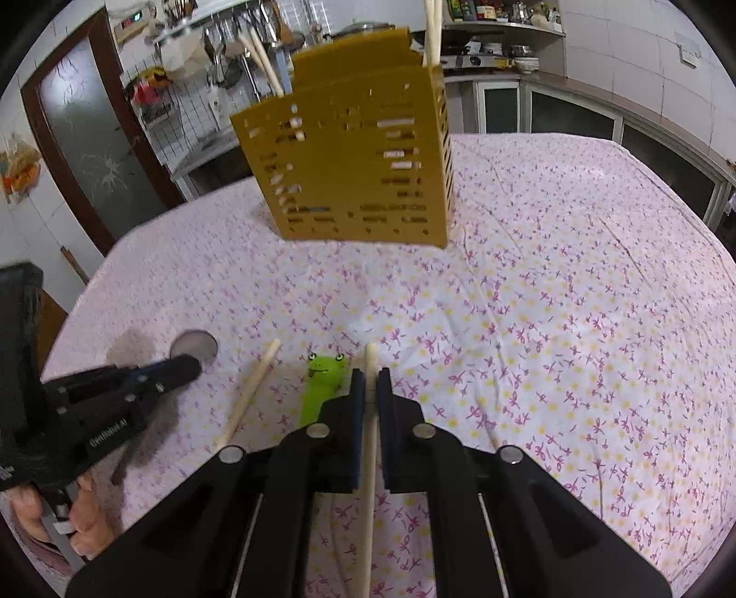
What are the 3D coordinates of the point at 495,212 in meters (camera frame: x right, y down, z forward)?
(0.108, -0.076, 0.216)

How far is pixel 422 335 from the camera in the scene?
0.526 ft

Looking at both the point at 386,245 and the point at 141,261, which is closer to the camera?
the point at 386,245

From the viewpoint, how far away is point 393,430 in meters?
0.080

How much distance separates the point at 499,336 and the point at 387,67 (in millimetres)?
216

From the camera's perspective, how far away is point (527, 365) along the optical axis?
0.132m

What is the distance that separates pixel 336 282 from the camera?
0.203 meters

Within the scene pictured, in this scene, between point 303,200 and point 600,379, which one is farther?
point 303,200

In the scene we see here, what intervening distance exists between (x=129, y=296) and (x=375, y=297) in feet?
1.107

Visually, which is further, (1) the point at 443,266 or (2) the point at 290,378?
(1) the point at 443,266

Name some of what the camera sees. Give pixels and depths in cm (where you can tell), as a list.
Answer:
- chopstick [370,414]
- gold holder [350,157]: 17.2 cm

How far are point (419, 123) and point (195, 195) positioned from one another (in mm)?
887

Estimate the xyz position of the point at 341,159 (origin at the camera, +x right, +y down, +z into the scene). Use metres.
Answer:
(-0.018, -0.097, 0.175)

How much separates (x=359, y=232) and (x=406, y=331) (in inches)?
3.84

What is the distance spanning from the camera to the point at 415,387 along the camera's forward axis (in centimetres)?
14.2

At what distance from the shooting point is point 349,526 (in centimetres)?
10.2

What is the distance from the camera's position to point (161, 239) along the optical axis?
354 millimetres

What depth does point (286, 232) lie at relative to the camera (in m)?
0.249
